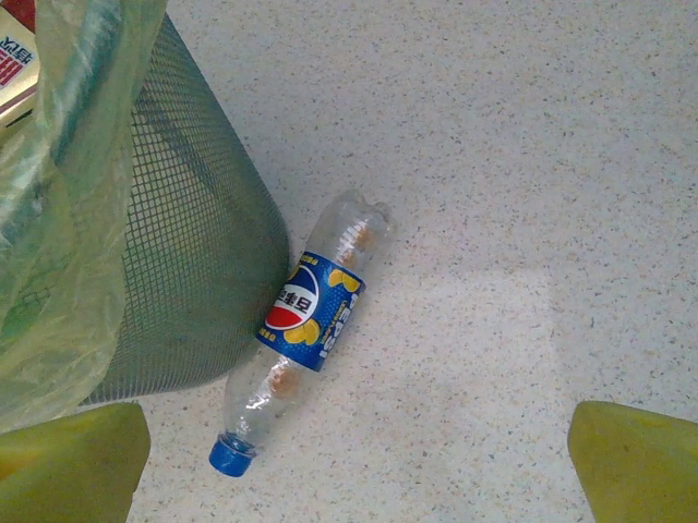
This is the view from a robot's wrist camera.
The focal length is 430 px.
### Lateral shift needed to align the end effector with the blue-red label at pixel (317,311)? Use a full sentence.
The horizontal offset in the image from the tool tip to the blue-red label at pixel (317,311) is 2.6 centimeters to the left.

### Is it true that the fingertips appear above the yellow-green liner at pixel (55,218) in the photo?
No.

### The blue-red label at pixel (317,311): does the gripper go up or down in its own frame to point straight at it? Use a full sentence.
To aim directly at the blue-red label at pixel (317,311), the end effector must shift, in its own frame, down.

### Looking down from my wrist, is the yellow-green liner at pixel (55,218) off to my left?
Yes

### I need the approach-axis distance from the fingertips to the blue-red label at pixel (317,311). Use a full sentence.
Along where the gripper points, the separation between its tips and the blue-red label at pixel (317,311) is 19.7 centimeters.

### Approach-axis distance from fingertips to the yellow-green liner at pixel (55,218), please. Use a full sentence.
To be level with the yellow-green liner at pixel (55,218), the gripper must still advance 3.5 centimeters.

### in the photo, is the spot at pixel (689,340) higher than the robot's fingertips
Yes.

